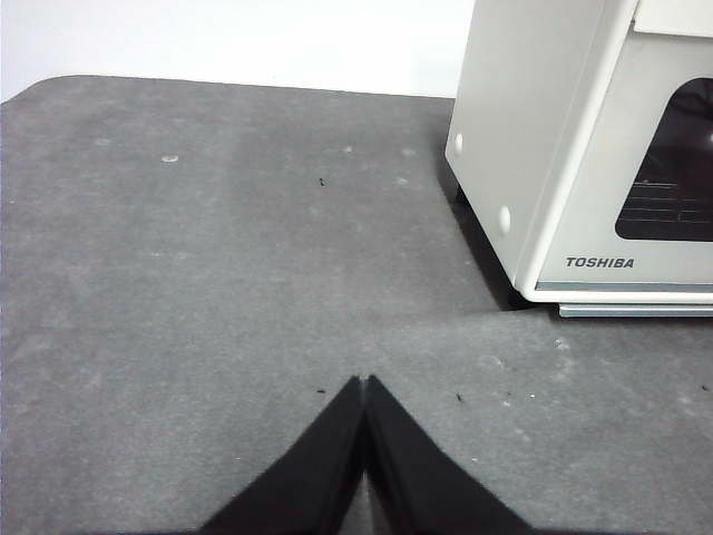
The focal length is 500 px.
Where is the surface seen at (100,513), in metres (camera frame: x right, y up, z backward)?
(-0.108, -0.100, -0.207)

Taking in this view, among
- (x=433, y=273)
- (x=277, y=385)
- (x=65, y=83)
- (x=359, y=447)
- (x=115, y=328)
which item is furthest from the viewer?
(x=65, y=83)

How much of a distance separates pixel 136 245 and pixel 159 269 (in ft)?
0.117

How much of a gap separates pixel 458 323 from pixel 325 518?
254mm

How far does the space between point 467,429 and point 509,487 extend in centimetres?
3.4

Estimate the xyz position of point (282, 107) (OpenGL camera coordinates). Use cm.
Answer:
(-10.2, 19.9, -62.9)

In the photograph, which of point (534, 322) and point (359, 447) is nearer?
point (359, 447)

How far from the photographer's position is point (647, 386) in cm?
29.2

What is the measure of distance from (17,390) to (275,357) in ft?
0.418

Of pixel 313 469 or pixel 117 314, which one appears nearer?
pixel 313 469

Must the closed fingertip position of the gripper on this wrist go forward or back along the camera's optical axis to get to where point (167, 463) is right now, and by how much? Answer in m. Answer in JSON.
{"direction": "forward", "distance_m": 0.105}

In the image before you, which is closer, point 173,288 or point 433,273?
point 173,288

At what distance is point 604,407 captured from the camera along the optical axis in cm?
27.7

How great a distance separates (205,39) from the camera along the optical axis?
0.657m

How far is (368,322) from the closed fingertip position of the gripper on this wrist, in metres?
0.193

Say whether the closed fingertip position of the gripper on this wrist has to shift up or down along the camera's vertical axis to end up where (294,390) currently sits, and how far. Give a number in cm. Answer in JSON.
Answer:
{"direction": "down", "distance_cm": 3.5}

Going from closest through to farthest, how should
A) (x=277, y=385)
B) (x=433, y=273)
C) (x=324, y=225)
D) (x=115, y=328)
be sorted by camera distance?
(x=277, y=385) < (x=115, y=328) < (x=433, y=273) < (x=324, y=225)

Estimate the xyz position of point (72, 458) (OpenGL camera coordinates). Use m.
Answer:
(-0.130, -0.085, -0.225)

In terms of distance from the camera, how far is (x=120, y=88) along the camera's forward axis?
24.93 inches

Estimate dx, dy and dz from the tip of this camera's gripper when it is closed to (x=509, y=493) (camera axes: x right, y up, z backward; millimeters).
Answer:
(64, -72, -106)

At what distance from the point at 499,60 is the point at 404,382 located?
0.222m

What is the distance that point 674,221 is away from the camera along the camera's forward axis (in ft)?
0.924

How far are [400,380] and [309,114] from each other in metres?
0.430

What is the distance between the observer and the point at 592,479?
23.9cm

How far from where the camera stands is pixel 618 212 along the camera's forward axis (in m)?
0.275

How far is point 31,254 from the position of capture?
1.126 feet

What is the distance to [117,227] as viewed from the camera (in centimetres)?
37.8
